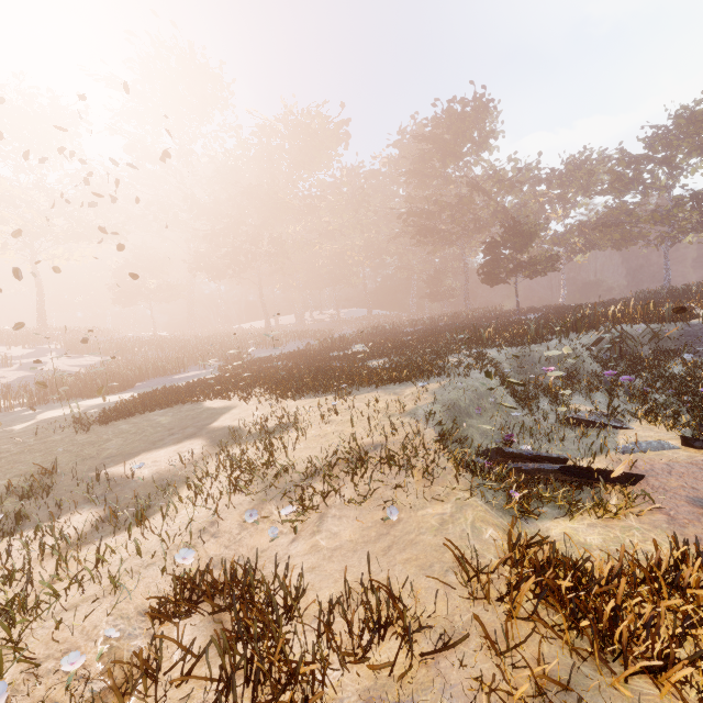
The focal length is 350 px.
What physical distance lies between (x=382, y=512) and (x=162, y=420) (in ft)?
29.5

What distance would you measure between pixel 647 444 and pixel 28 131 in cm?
5566

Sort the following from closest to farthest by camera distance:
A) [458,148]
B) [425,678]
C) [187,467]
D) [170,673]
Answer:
1. [425,678]
2. [170,673]
3. [187,467]
4. [458,148]

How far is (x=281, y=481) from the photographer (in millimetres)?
6219

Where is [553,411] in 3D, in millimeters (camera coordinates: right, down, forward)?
(5479, 1627, 9555)

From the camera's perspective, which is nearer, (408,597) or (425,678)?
(425,678)

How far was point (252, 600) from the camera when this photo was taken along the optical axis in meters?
3.91

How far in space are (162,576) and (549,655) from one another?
4.49 meters

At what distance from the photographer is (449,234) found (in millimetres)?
44812

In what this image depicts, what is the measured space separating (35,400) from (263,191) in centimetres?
3731

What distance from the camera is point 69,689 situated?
3361mm

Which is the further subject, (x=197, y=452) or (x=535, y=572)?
(x=197, y=452)

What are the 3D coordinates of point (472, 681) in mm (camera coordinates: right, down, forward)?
(979, 2663, 2836)

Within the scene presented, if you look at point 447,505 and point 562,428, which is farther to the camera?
point 562,428

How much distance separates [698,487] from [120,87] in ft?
228

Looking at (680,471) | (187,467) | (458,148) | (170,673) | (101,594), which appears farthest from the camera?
(458,148)

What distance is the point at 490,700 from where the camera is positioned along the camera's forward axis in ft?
8.81

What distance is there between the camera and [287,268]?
5494 centimetres

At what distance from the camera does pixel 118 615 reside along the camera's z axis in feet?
13.3

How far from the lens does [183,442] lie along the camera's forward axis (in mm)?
9523

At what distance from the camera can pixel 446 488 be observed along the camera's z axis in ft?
18.0

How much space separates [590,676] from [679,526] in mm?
3008

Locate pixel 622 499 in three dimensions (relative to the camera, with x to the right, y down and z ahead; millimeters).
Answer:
(4131, 2254, 5363)
